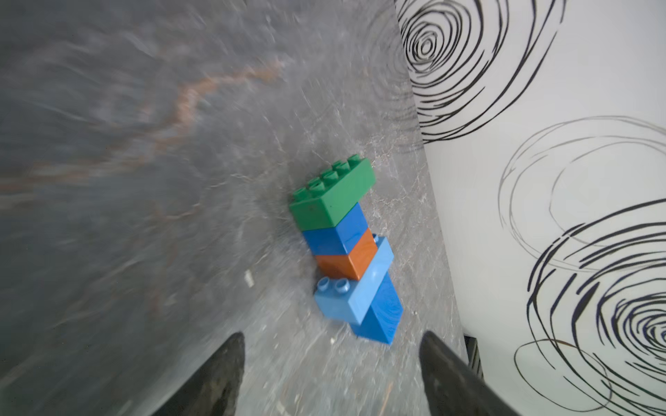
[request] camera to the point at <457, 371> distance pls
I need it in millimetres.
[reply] 70 mm
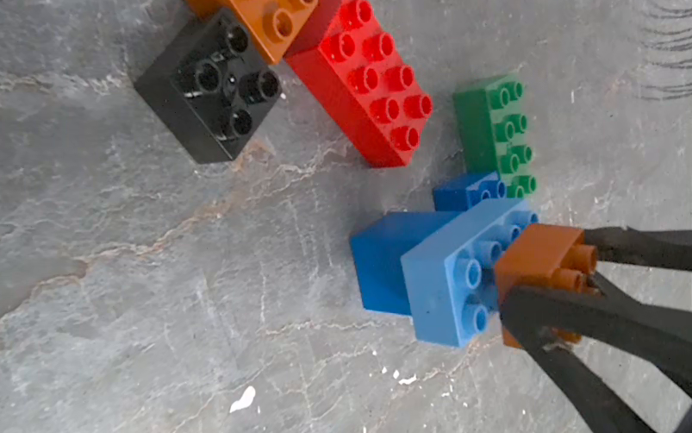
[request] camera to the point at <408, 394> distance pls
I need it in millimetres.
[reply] 276 mm
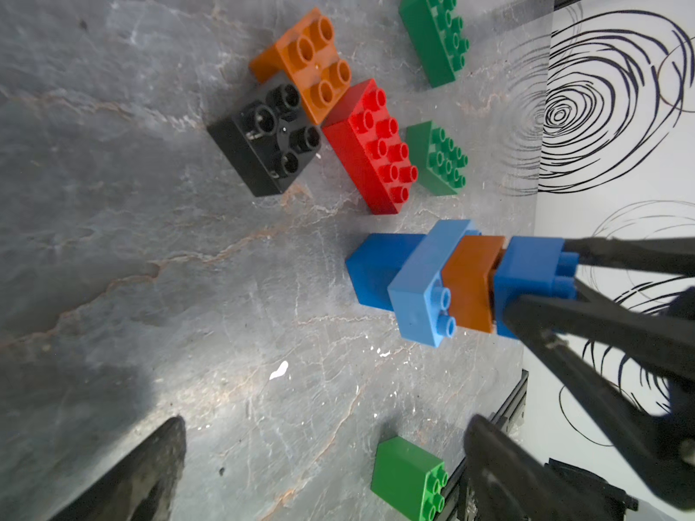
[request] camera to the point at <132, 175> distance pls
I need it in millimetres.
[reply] 89 mm
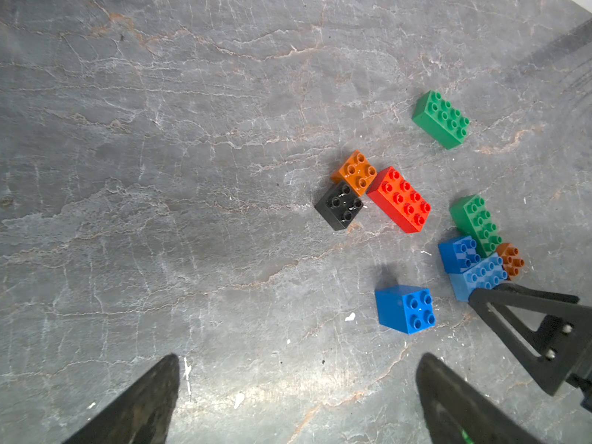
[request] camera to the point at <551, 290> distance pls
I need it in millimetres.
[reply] 354 mm
